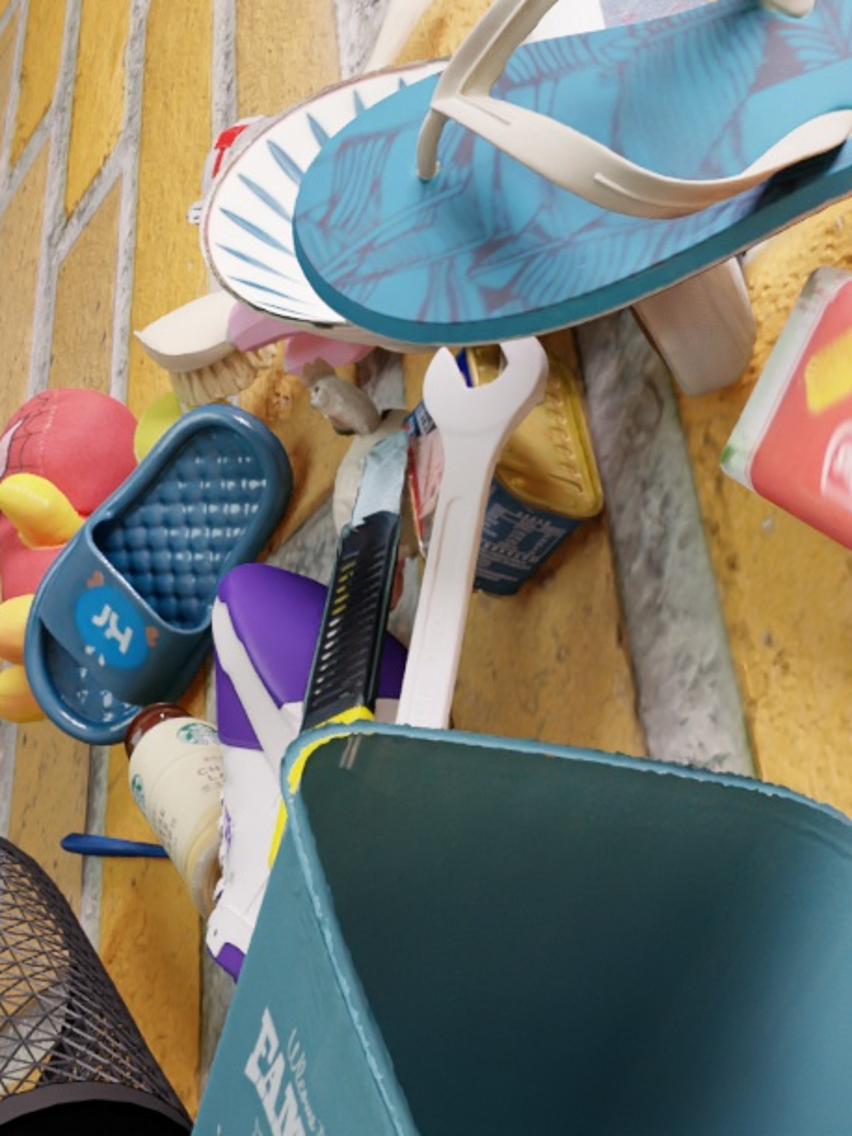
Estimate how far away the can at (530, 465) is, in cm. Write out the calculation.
Edges: (492, 347), (499, 596)
True size across the line of sight: about 10.0 cm
Size in pixels = sqrt((499 - 492)^2 + (596 - 347)^2) = 249 px
Focal length: about 1710 px
Distance from the camera = focal length * true size / size in pixels = 1710 * 10.0 / 249 = 68.7 cm
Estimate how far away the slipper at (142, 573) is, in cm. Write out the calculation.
Edges: (252, 413), (56, 725)
True size across the line of sight: about 20.0 cm
Size in pixels = sqrt((252 - 56)^2 + (725 - 413)^2) = 368 px
Distance from the camera = focal length * true size / size in pixels = 1710 * 20.0 / 368 = 92.9 cm
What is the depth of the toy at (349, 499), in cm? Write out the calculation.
Edges: (392, 357), (407, 621)
True size across the line of sight: about 11.5 cm
Size in pixels = sqrt((407 - 392)^2 + (621 - 357)^2) = 264 px
Distance from the camera = focal length * true size / size in pixels = 1710 * 11.5 / 264 = 74.5 cm
